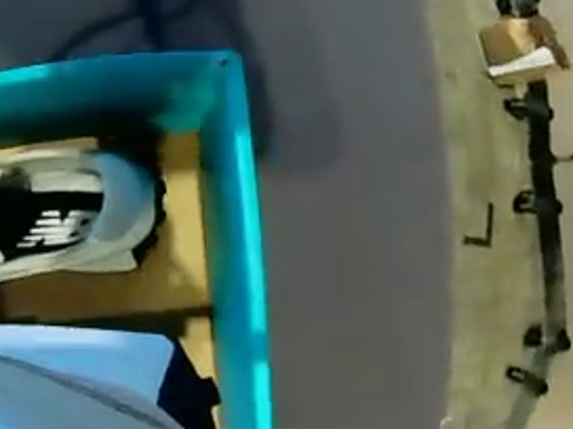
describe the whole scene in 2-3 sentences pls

A teal open-topped box on the left holds a black and white shoe with a pale blue toe, on a tan base, with a light blue object below it. A smooth grey surface runs down the middle. On the right is a beige strip with a black L-shaped mark, a long dark bar with black fittings, and a brown piece at the top.

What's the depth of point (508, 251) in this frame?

It's 142.6cm away.

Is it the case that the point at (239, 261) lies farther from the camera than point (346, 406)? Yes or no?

no

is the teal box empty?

No, there's a shoe in it.

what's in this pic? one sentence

A wrist-camera view of a teal box with a New Balance shoe in it on the left, next to a grey surface with a strip of black hardware on the right.

